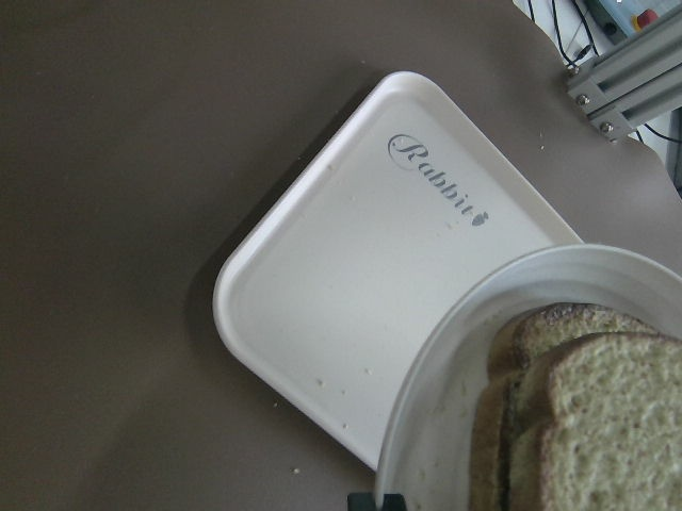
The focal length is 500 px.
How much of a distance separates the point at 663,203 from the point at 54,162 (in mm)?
481

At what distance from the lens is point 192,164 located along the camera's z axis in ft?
0.837

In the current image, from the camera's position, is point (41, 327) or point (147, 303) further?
point (147, 303)

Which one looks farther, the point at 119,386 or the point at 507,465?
the point at 119,386

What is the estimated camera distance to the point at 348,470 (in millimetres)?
254

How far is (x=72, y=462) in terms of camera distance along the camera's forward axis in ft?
0.658

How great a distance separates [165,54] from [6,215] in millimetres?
115

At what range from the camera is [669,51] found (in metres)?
0.358

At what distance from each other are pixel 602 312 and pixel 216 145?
0.201 metres

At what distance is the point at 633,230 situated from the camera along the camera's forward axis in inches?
16.56

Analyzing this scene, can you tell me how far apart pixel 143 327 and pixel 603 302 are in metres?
0.210

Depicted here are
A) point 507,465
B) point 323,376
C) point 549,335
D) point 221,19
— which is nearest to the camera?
point 507,465

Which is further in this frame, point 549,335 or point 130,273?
point 130,273

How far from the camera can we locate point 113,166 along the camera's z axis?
23.7 centimetres

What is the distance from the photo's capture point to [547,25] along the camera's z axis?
0.629 m

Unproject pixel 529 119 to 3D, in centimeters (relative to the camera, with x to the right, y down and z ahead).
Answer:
(14.8, -11.0, 39.2)

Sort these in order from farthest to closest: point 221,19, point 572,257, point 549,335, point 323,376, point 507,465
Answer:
1. point 221,19
2. point 323,376
3. point 572,257
4. point 549,335
5. point 507,465

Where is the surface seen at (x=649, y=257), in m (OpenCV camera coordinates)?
(0.262, -0.001, 0.421)

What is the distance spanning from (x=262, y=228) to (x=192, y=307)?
0.052m

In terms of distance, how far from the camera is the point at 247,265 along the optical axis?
252 mm

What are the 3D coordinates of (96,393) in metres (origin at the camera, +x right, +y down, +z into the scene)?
(-0.104, 0.058, 0.211)

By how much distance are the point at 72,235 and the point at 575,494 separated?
0.726 ft

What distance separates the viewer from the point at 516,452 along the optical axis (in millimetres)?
164
